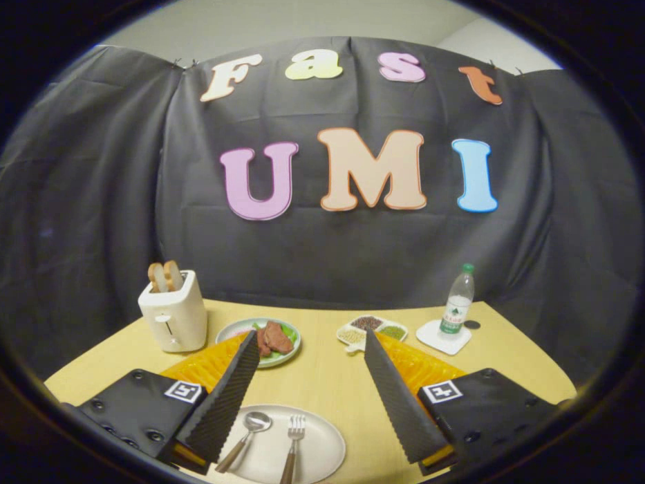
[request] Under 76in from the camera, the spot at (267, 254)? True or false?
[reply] True.
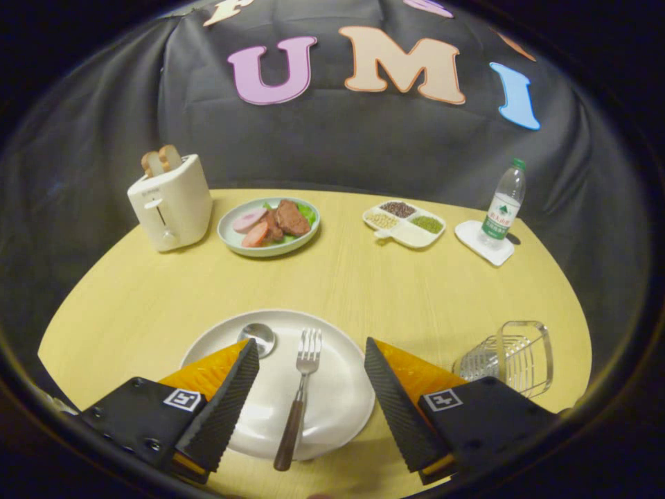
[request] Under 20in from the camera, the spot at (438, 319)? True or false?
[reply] True.
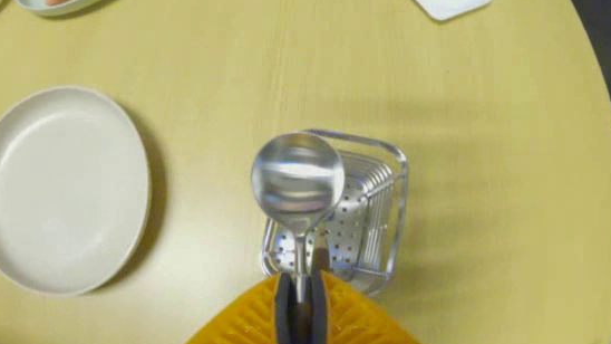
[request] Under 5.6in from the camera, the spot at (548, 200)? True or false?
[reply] False.
